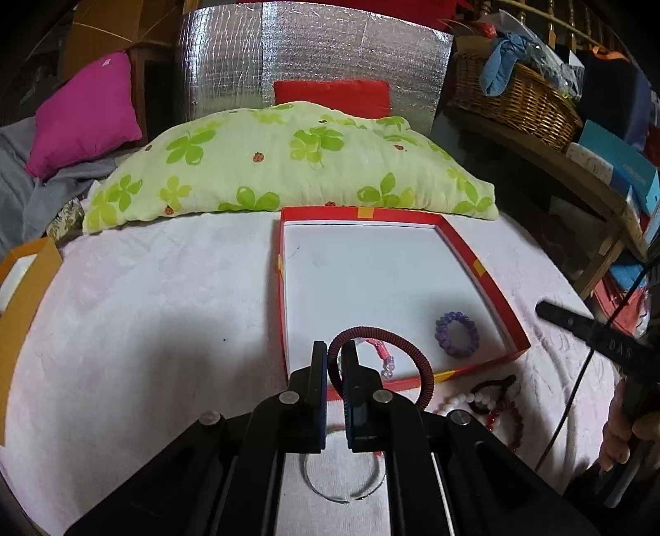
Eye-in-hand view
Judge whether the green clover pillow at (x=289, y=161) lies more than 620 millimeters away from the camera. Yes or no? No
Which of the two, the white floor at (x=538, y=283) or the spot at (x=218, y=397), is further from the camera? The white floor at (x=538, y=283)
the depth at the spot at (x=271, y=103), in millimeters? Approx. 738 millimeters
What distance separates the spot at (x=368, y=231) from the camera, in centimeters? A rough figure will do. Approx. 37 centimeters
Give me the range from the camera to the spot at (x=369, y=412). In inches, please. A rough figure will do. Approx. 3 inches
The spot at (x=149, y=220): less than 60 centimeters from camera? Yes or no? Yes
